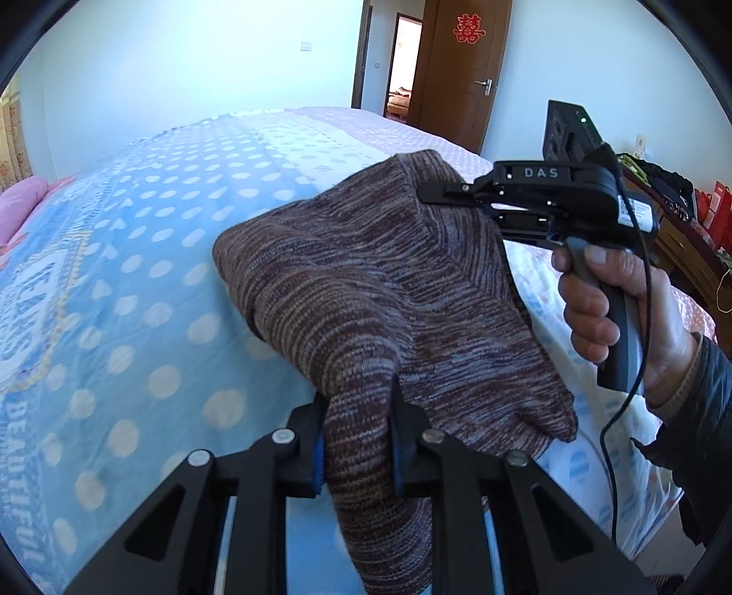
the depth at the bed at column 137, row 256? [centimeters] Just the number.
25.2
Which is at less depth: the spot at pixel column 203, row 271 or the spot at pixel column 281, row 270?
spot at pixel column 281, row 270
